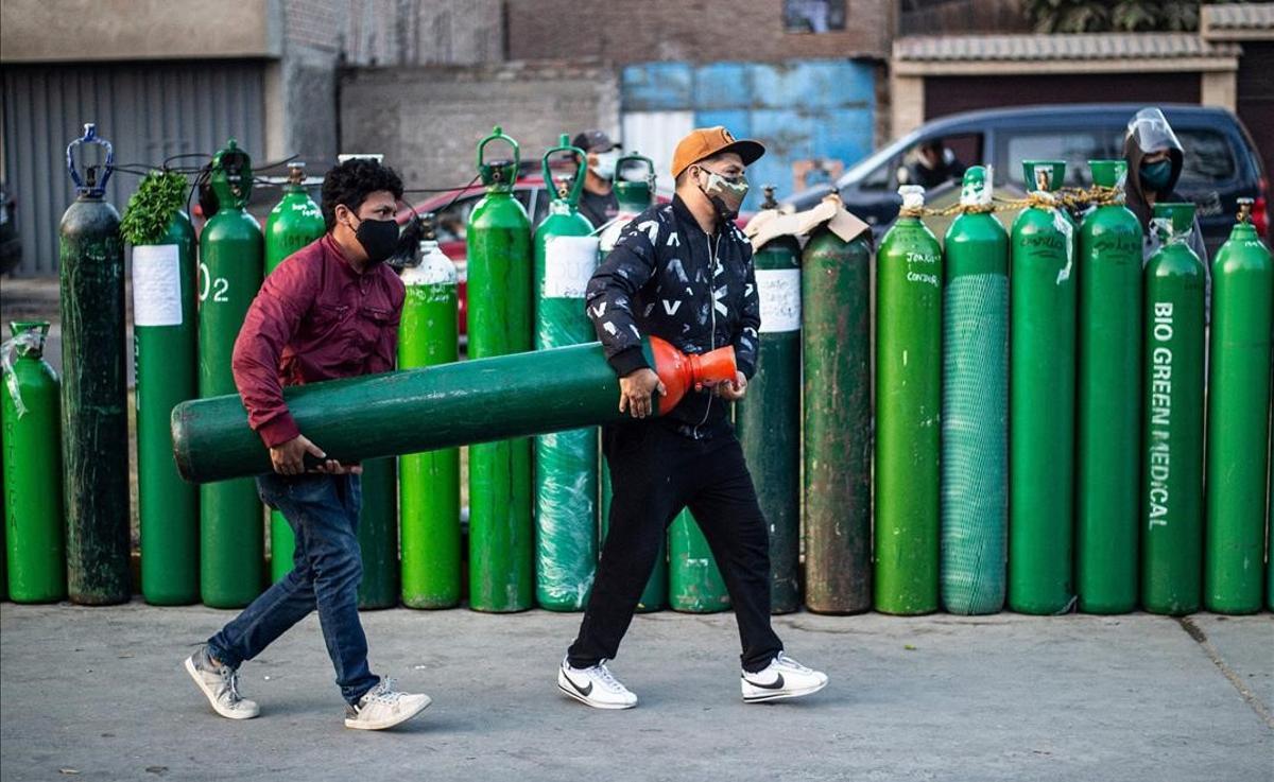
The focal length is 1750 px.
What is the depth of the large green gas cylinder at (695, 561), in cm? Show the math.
Endpoints: (688, 509), (689, 613)
Physical size ≈ 35.8 cm
Apparent size = √((689 - 688)² + (613 - 509)²) = 104 px
Depth = focal length × physical size / apparent size = 1750 × 35.8 / 104 = 602.4 cm
